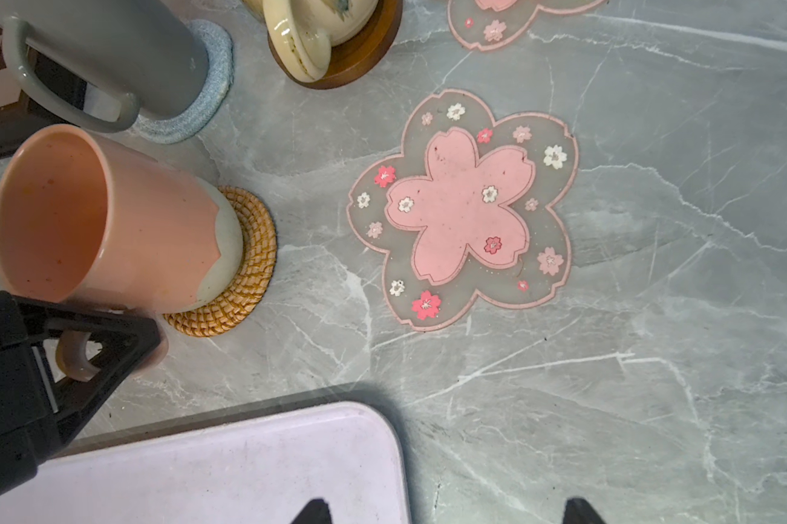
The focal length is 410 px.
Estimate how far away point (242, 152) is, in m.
0.32
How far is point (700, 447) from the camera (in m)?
0.21
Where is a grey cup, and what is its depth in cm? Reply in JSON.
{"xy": [66, 0], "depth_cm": 24.4}
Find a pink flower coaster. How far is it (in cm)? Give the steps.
Location: (449, 206)
Edge pixels: (453, 322), (468, 93)
Size in pixels = sqrt((468 - 453)^2 + (322 - 93)^2) = 229 px
Physical size: about 14.7 cm
Depth = focal length * physical size / size in pixels = 410 * 14.7 / 229 = 26.3 cm
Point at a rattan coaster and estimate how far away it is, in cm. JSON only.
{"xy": [212, 320], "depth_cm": 29.0}
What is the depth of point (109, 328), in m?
0.21
